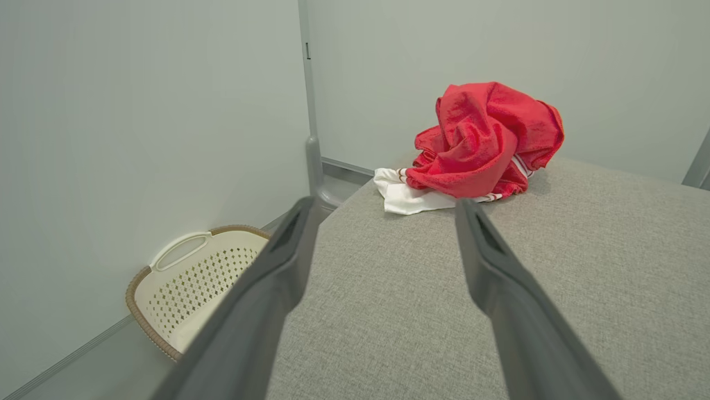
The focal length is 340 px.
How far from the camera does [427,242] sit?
0.326m

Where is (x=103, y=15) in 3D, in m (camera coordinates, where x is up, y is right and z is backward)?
(0.239, -0.326, -0.437)

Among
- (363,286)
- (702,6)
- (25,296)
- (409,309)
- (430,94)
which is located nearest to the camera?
(409,309)

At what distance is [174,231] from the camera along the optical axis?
622mm

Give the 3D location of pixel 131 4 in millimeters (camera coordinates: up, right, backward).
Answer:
(265, -303, -457)

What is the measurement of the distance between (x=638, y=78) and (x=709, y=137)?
0.178m

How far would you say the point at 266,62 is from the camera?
2.179 feet

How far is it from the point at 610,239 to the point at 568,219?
42 mm

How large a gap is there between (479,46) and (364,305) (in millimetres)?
677

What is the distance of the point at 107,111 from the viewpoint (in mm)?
481

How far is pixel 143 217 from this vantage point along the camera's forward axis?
0.568 metres

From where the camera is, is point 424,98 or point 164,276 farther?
point 424,98

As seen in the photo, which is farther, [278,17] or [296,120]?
[296,120]

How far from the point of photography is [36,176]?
0.438m

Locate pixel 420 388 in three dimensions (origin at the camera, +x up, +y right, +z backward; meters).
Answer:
(-0.123, 0.043, -0.221)

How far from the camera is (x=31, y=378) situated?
0.509m

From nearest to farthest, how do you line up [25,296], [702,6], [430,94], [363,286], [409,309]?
[409,309]
[363,286]
[25,296]
[702,6]
[430,94]

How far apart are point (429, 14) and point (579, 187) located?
552mm

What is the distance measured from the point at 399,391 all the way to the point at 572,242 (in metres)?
0.214

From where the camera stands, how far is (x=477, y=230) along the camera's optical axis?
8.7 cm

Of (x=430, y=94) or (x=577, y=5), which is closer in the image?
(x=577, y=5)

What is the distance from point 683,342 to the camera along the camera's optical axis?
8.62 inches

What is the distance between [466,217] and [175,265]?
2.163 ft
